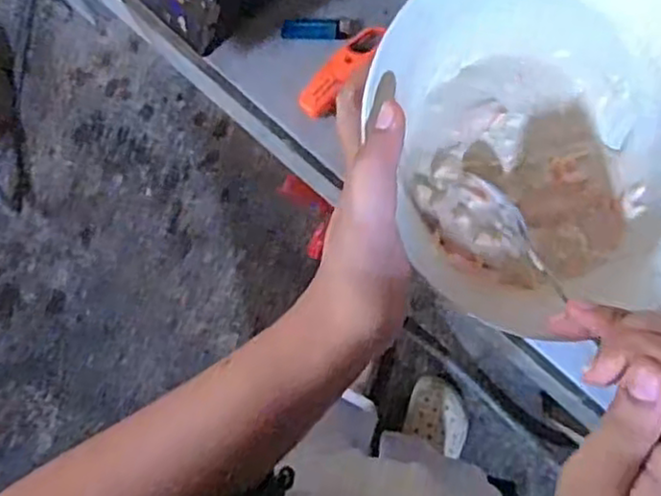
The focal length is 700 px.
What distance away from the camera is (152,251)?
1364 millimetres

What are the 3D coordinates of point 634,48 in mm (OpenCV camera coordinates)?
(162, -107, 352)

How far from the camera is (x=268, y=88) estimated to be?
2.663ft

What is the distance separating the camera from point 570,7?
1.128 feet

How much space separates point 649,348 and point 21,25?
144.9cm

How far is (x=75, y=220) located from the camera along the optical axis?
1367mm

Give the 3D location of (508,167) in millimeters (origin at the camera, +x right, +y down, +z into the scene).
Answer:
(96, -45, 368)

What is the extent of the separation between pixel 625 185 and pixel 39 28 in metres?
1.352

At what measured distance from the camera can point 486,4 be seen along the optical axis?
1.127 feet

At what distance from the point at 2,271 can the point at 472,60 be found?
121.5 cm

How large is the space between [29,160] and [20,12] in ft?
1.040

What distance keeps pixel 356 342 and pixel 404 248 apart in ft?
0.152

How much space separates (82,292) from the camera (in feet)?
4.472

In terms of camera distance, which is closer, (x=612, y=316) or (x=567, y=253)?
(x=612, y=316)

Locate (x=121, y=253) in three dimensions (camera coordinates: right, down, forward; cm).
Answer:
(-39.8, -0.1, 136.5)

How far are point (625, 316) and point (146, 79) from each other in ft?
4.158

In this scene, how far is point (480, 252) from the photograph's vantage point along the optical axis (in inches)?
13.21

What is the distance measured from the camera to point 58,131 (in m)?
1.388

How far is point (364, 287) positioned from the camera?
310 mm
